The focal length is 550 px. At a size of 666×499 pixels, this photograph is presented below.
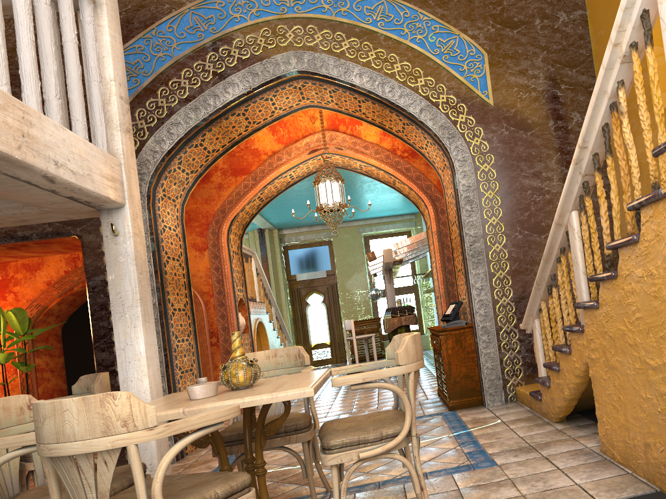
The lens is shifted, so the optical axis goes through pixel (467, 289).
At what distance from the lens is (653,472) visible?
3459mm

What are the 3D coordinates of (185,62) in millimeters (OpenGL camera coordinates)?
(-3372, 2684, -6559)

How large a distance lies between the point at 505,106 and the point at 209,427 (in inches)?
229

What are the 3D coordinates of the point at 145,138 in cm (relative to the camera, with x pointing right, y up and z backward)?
(-376, 176, -644)

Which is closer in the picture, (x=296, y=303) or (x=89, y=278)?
(x=89, y=278)

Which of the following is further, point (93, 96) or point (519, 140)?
point (519, 140)

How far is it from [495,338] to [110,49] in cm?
479

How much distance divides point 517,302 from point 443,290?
3.18 meters

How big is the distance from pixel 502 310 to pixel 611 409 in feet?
10.2

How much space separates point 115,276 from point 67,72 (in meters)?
1.51

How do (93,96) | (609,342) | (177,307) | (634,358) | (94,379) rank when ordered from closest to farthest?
(634,358), (609,342), (93,96), (94,379), (177,307)

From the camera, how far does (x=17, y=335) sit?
8.75 m

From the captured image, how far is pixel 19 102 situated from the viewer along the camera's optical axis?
3166mm

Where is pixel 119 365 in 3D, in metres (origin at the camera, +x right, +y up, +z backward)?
(-2.71, -0.60, -4.34)

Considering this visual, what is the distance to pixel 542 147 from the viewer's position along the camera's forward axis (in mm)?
7185

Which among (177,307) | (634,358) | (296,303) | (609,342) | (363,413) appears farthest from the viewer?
(296,303)

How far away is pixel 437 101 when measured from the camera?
6.99 meters

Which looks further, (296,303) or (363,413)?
(296,303)

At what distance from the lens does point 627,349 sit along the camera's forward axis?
11.8ft

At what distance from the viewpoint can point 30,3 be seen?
137 inches

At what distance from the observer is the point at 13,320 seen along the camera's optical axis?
27.9 ft

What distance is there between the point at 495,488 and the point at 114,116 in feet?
13.7

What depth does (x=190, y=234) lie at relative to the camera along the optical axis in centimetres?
949
